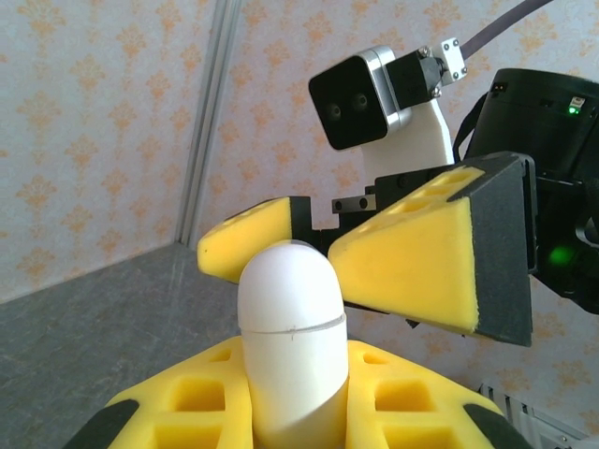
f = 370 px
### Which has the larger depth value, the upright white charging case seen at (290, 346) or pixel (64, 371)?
pixel (64, 371)

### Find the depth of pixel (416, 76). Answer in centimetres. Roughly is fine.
16

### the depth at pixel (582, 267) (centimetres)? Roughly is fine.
21

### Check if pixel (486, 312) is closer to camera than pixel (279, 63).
Yes.

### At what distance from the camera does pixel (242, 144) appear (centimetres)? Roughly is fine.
81

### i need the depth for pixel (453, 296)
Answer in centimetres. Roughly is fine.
9

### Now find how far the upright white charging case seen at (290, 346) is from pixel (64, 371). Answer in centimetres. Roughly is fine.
53

